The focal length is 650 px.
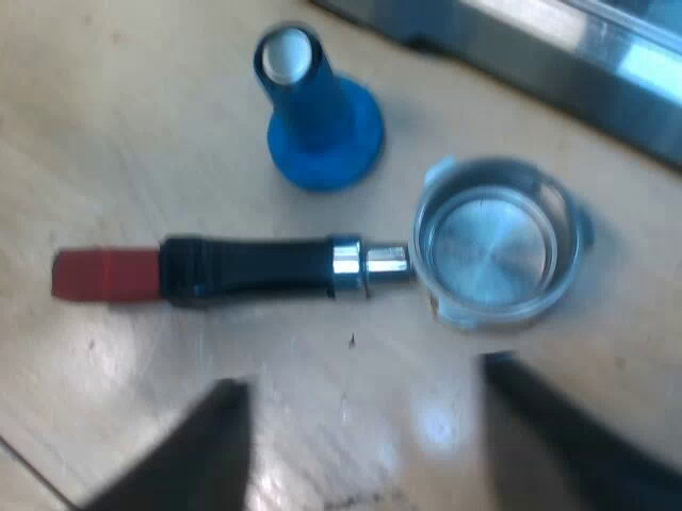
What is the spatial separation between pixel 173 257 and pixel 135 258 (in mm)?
17

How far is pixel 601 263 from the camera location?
0.256m

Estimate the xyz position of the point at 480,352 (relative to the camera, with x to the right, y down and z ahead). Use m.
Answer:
(0.051, 0.034, 0.258)

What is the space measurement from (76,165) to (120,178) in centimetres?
2.4

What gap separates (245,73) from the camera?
0.302 m

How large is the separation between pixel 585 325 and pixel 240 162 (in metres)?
0.162

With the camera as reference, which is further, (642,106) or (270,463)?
(270,463)

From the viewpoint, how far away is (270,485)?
26.2 cm

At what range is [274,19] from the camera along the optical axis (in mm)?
305

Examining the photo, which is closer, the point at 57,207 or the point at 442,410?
the point at 442,410

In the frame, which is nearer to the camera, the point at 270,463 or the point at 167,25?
the point at 270,463

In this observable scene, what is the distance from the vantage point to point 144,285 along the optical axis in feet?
0.854

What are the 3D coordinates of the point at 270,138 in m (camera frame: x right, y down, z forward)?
(-0.035, -0.055, 0.280)

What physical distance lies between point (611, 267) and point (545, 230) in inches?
1.45

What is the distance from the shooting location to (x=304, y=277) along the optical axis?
0.252 m

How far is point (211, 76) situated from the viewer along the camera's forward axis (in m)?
0.305

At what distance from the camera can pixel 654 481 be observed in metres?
0.077
